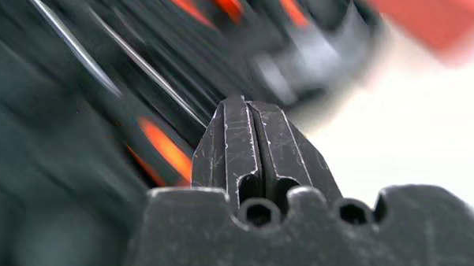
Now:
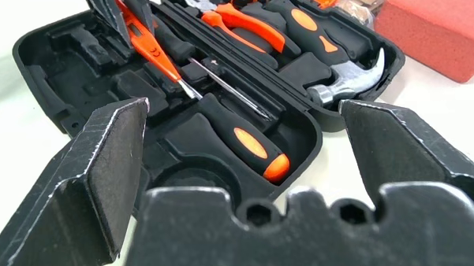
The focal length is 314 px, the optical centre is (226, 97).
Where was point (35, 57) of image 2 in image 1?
out of view
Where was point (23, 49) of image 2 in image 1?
out of view
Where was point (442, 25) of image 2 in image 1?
out of view
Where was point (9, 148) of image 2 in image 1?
out of view
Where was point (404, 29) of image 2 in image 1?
out of view
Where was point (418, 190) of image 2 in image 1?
on the gripper
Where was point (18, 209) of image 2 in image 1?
out of view
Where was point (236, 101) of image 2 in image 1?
[151, 87]
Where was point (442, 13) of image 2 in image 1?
out of view
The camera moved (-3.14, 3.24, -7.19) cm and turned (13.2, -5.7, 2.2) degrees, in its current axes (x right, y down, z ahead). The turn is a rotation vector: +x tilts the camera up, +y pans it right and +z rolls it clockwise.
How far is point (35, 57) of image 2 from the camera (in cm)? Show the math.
Same point in image 1: out of view, so can't triangulate
Depth ≈ 26.0 cm
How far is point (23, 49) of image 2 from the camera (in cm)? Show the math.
Same point in image 1: out of view, so can't triangulate
Depth ≈ 24.8 cm
